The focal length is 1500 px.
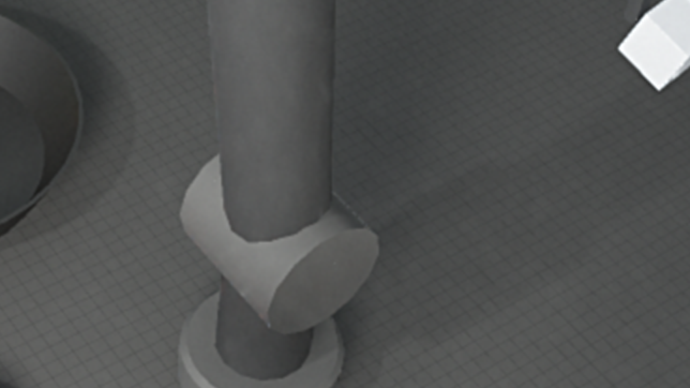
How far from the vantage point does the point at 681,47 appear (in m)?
0.969

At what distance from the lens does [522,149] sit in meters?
1.105

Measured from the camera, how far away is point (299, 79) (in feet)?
2.295

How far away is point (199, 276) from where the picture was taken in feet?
3.225
